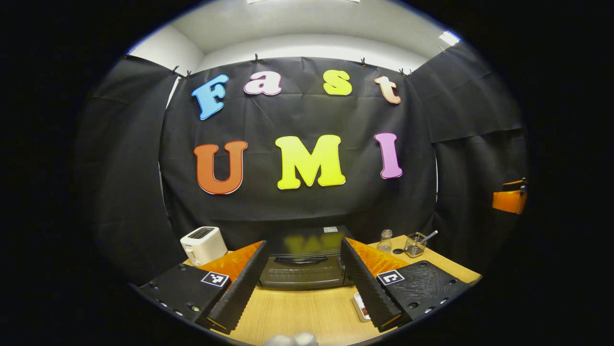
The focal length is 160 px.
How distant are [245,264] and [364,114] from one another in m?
0.898

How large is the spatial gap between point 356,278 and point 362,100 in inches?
37.29

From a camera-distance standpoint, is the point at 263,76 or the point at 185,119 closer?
the point at 185,119

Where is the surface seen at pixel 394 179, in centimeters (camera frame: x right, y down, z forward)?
(49.0, 1.9, 75.2)

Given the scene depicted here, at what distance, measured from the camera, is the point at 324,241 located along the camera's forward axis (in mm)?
398

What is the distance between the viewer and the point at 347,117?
75.3 cm

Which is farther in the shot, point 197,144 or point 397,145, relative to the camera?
point 397,145

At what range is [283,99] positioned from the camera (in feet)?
2.395

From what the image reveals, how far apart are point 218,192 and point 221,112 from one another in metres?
0.497

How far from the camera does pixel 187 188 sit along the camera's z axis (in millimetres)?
625

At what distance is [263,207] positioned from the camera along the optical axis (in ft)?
2.294

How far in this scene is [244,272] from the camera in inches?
3.11

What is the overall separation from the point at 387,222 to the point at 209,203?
969 millimetres

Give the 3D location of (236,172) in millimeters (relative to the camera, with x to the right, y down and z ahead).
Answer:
(-337, -26, 693)

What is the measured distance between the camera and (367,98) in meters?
0.759

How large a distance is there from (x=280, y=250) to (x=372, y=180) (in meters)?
0.605

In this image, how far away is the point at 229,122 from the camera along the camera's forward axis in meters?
0.697

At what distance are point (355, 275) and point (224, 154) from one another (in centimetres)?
77.8

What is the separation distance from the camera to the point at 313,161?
738mm

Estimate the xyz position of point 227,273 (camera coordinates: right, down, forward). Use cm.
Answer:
(-5.3, 7.4, 7.4)
